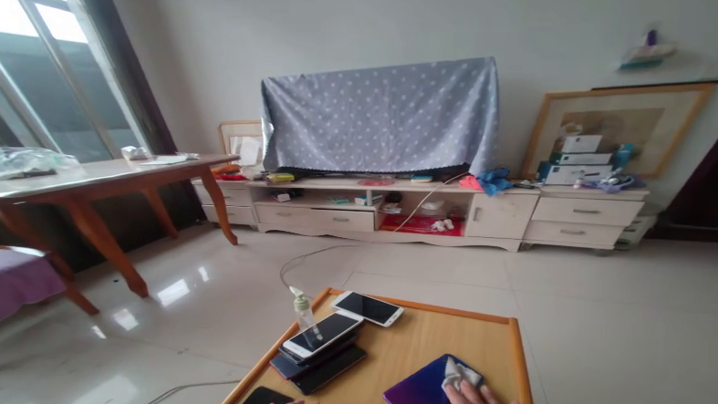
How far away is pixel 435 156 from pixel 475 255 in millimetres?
827

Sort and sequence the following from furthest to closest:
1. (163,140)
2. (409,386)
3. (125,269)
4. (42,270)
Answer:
(163,140), (125,269), (42,270), (409,386)

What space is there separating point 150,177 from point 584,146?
2128 mm

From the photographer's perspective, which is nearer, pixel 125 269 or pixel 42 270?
pixel 42 270

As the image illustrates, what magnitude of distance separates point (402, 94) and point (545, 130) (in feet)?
2.89

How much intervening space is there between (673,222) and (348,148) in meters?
2.21

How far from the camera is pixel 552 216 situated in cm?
173.7

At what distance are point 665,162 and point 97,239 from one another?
302.0 centimetres

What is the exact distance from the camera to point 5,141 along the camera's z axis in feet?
5.72

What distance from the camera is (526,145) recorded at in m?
1.95

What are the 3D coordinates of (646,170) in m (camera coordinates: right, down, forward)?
(1.633, -0.217, 1.809)

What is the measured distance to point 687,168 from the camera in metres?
1.85

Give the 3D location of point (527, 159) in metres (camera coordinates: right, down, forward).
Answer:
(1.039, -0.320, 1.955)

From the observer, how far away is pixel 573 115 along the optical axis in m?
1.87

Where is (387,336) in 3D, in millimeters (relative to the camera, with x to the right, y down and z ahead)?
(56, 347, 507)

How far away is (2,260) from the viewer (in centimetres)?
112.0

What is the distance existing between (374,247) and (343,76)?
4.260ft

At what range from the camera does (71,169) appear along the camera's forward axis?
5.526ft

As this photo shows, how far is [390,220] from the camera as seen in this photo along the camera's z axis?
7.007 feet

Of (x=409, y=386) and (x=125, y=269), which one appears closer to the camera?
(x=409, y=386)

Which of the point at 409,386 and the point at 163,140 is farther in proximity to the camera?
the point at 163,140

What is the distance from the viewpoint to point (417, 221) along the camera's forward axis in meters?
2.10

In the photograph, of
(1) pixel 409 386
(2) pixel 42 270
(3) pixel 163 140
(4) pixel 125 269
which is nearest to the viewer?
(1) pixel 409 386
